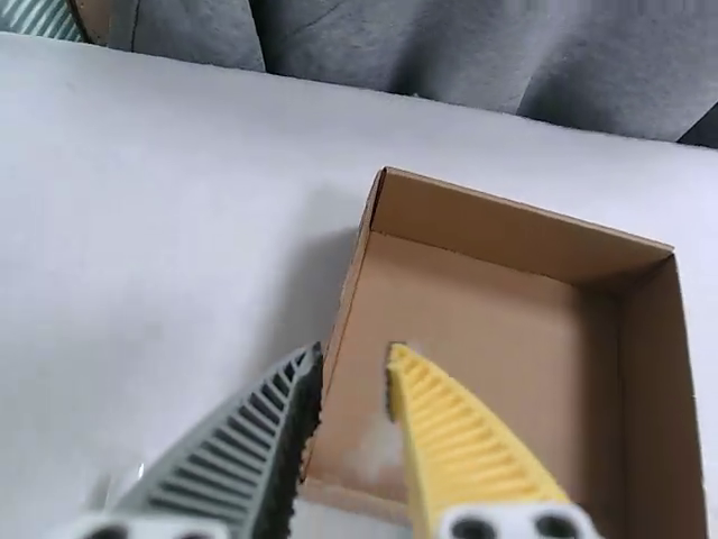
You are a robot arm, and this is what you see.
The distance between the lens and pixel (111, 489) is 21 centimetres.
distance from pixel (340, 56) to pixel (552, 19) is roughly 15 centimetres
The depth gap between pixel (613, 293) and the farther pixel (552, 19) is 6 centimetres.
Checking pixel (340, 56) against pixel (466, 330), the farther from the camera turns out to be pixel (340, 56).
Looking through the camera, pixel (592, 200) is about 33 centimetres away.
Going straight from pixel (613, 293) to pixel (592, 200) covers 7 centimetres.
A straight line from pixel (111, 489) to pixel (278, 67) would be 31 centimetres long.
